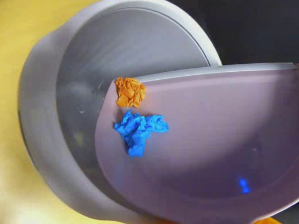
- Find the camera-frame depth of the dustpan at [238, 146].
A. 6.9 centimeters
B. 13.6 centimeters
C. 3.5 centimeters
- B
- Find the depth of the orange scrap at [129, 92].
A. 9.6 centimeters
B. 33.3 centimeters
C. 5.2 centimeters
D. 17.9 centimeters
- D
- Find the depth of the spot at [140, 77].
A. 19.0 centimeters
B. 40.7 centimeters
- A
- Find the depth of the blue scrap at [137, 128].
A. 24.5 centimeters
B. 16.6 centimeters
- B
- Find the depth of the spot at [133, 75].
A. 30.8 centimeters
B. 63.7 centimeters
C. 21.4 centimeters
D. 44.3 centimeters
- C
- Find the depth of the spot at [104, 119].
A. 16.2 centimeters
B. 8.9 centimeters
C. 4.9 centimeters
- A
